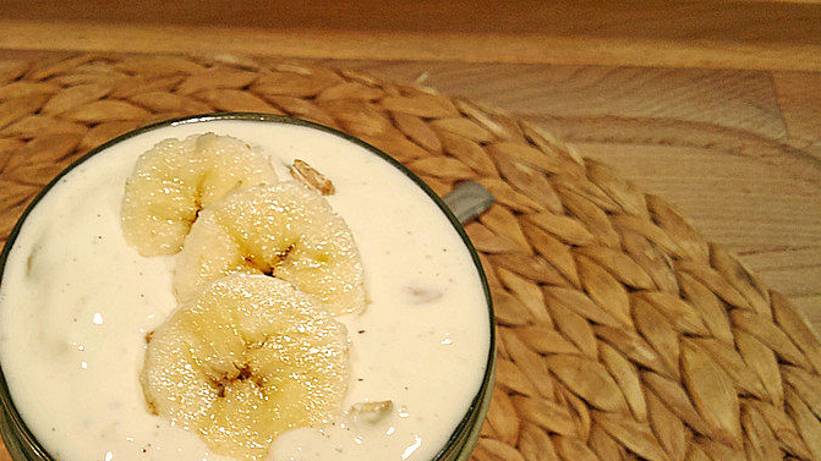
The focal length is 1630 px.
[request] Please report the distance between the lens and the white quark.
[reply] 25.9 centimetres
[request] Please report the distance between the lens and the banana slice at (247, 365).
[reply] 25.1 centimetres
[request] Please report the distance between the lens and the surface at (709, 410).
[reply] 34.1 centimetres
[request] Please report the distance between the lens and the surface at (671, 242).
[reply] 37.1 centimetres
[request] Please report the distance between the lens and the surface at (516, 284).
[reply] 35.9 centimetres
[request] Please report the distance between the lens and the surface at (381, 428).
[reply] 24.8 centimetres
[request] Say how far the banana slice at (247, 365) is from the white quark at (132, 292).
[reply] 2.3 centimetres
